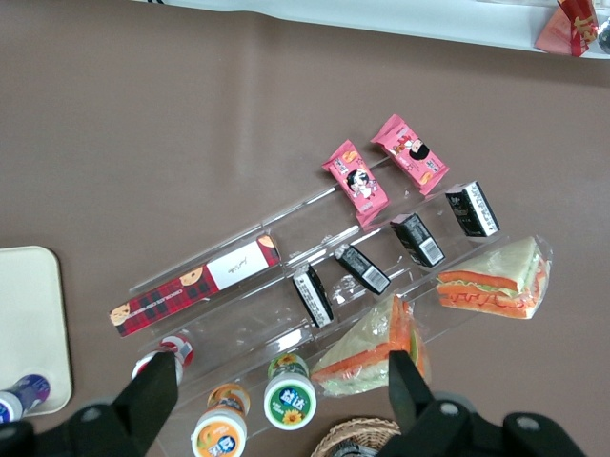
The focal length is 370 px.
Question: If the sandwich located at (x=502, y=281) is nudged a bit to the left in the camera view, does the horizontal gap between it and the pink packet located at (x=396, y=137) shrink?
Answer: Yes

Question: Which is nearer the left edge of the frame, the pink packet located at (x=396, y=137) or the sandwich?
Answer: The pink packet

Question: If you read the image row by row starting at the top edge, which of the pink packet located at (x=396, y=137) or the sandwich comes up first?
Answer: The pink packet

